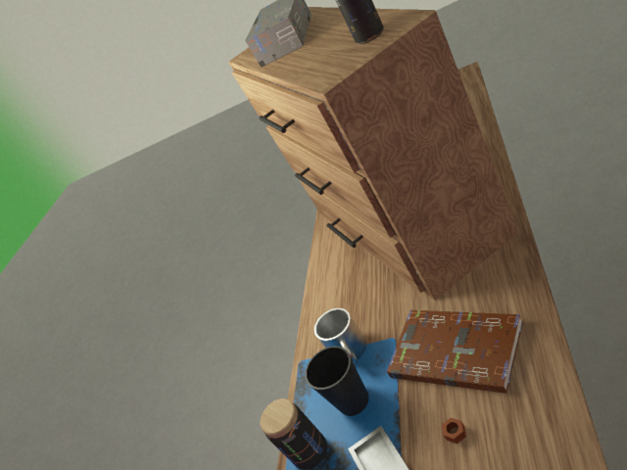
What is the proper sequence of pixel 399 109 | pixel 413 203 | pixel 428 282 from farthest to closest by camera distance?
1. pixel 428 282
2. pixel 413 203
3. pixel 399 109

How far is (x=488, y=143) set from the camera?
55.59 inches

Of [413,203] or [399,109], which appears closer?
[399,109]

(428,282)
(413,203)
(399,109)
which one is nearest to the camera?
(399,109)

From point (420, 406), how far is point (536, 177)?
197.7 centimetres

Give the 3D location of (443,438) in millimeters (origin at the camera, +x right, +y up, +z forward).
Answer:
(209, -328, 885)

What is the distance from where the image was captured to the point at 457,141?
0.98m

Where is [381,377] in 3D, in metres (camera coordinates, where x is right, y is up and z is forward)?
(0.128, -0.269, 1.028)

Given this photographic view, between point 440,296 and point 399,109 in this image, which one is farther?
point 440,296

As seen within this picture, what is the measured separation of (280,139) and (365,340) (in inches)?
20.27

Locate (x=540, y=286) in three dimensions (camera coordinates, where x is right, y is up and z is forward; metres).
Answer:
(0.417, -0.094, 1.012)

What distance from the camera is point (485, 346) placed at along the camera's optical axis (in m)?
0.95

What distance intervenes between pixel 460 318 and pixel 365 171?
13.16 inches

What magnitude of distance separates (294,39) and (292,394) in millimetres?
711

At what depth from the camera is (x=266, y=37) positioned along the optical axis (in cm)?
106.7

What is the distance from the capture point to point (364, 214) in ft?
3.53

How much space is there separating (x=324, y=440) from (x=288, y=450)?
0.269 ft

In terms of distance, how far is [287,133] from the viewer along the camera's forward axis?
1.19m

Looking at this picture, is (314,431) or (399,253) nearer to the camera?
(314,431)

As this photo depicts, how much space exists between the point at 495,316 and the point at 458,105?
0.38 meters

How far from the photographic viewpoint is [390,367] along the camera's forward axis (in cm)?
101.0

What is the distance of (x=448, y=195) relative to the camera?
1.02 meters

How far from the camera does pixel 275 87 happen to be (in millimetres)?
1028
